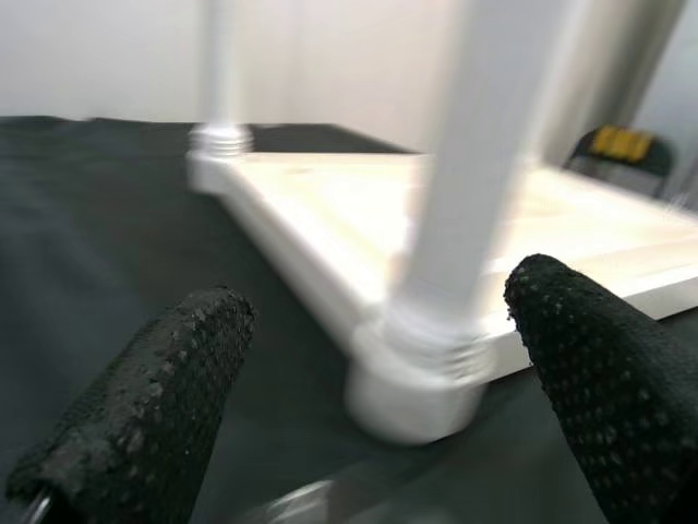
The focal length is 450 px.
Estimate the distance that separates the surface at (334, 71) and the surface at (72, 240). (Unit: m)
0.660 metres.

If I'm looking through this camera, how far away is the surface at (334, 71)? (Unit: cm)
86.7 centimetres.

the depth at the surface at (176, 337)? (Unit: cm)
7.2 centimetres.

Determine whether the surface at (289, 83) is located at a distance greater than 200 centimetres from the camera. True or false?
False.

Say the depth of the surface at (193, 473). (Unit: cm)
7.1 centimetres.

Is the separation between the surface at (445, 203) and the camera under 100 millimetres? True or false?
False.

